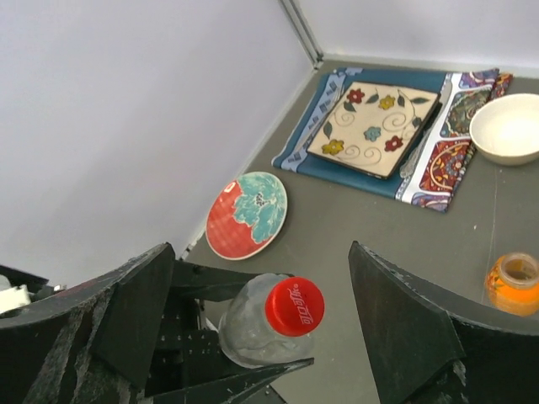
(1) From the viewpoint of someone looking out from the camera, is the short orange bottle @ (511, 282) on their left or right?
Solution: right
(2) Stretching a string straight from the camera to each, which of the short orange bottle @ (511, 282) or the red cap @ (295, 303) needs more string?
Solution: the short orange bottle
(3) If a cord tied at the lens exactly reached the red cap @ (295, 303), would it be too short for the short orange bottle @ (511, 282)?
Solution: yes
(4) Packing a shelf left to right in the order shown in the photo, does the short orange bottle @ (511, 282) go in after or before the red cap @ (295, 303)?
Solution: after
